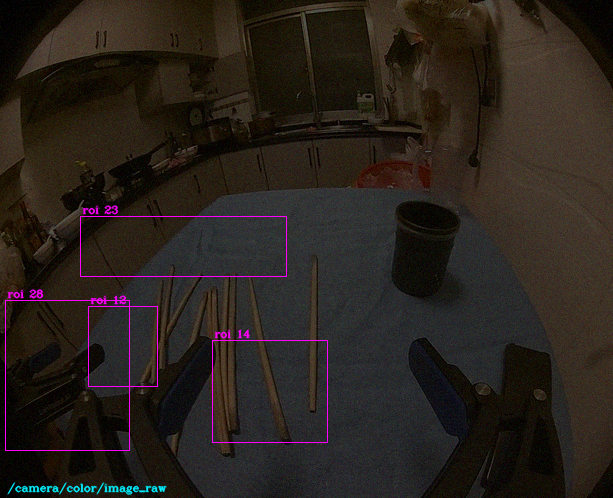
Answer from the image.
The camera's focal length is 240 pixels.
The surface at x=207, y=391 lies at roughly 202mm from the camera.
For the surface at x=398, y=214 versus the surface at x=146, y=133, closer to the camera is the surface at x=398, y=214.
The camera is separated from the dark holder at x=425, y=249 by 234mm.
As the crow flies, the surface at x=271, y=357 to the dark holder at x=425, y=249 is 202mm.
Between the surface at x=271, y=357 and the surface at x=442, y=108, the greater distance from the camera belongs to the surface at x=442, y=108.
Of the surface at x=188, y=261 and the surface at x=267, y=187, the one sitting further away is the surface at x=267, y=187.
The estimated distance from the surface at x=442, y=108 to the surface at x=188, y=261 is 1120mm.
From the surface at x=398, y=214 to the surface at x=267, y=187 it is 1541mm.
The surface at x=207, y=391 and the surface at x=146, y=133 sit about 1991mm from each other.
